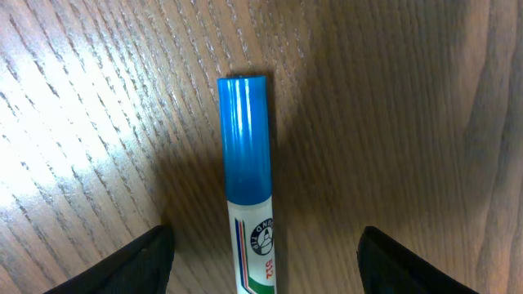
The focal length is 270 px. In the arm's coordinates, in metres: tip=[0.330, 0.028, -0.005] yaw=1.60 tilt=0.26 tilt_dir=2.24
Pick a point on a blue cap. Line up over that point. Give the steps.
Blue cap: pixel (248, 163)
Where the gripper would land: (260, 241)
Gap right in the image ~ -0.005 m
Gap up in the image ~ 0.032 m
Image right, in the arm's axes = (cos(yaw), sin(yaw)) = (cos(1.60), sin(1.60)) = (-0.029, 1.000)
Image up, in the arm's axes = (-sin(yaw), cos(yaw)) = (-1.000, -0.029)
Move = gap right * image right + gap up * image up = -0.005 * (-0.029, 1.000) + 0.032 * (-1.000, -0.029) = (-0.032, -0.006) m
New position = tip + move = (0.330, 0.028) + (-0.032, -0.006) = (0.298, 0.022) m
Length of the move = sqrt((-0.032)**2 + (-0.006)**2) = 0.033 m
Lined up before the move (within 0.02 m)? 0.033 >= 0.02, so no
